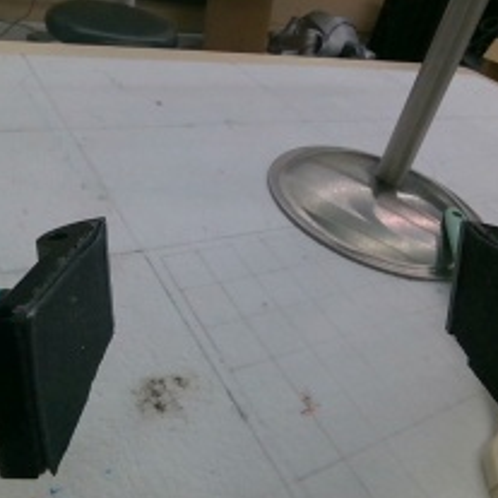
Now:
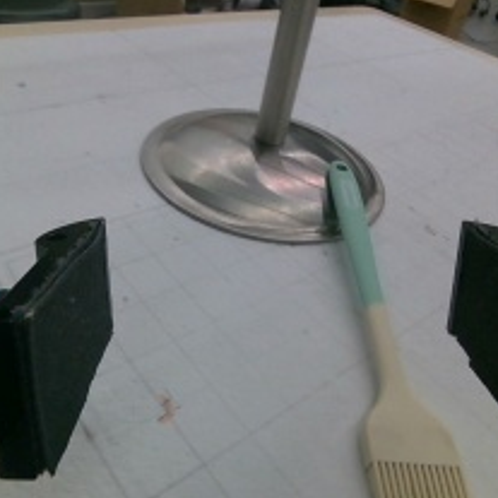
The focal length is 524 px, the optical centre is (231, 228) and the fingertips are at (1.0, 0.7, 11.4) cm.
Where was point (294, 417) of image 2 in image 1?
[421, 432]
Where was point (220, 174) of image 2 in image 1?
[338, 206]
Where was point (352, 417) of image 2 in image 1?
[475, 441]
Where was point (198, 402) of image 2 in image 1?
[334, 404]
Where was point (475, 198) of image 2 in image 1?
out of view
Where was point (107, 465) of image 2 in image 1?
[260, 443]
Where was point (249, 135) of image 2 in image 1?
[365, 174]
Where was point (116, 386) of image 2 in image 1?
[263, 377]
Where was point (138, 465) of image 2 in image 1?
[286, 448]
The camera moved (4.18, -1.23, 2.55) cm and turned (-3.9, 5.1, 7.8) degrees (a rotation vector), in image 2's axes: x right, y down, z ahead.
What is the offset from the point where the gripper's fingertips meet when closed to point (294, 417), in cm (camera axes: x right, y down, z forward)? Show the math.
Same point in image 1: (421, 432)
Lens distortion: small
Corrected for the turn = (421, 432) rotated by (3.9, -5.1, -7.8) degrees = (388, 364)
Shift in x = 388 - 294 = 94 px
Pixels from centre = 388 - 231 = 157 px
Depth = (focal length × move right - pixels from centre × move ahead) / shift = (524 × 4.18 - 157 × 2.55) / 94 = (2190.32 - 400.35) / 94 = 1789.97 / 94 = 19.0 cm
Right of the camera = (x - centre x) × depth / focal length = (294 - 231) × 19.0 / 524 = 2.3 cm
Down from the camera = (y - centre y) × depth / focal length = (417 - 228) × 19.0 / 524 = 6.9 cm
Offset = (right, down, depth) - fingertips = (2.3, 6.9, 19.0) - (1.0, 0.7, 11.4) = (1.3, 6.2, 7.6) cm
Would closing now pinch that exact spot? no
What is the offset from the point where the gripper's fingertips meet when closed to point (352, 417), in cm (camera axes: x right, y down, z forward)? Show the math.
Same point in image 1: (475, 441)
Lens distortion: small
Corrected for the turn = (475, 441) rotated by (3.9, -5.1, -7.8) degrees = (438, 364)
Shift in x = 438 - 352 = 86 px
Pixels from centre = 438 - 231 = 207 px
Depth = (focal length × move right - pixels from centre × move ahead) / shift = (524 × 4.18 - 207 × 2.55) / 86 = (2190.32 - 527.85) / 86 = 1662.47 / 86 = 19.3 cm
Right of the camera = (x - centre x) × depth / focal length = (352 - 231) × 19.3 / 524 = 4.5 cm
Down from the camera = (y - centre y) × depth / focal length = (417 - 228) × 19.3 / 524 = 7.0 cm
Offset = (right, down, depth) - fingertips = (4.5, 7.0, 19.3) - (1.0, 0.7, 11.4) = (3.5, 6.3, 7.9) cm
Would closing now pinch that exact spot? no
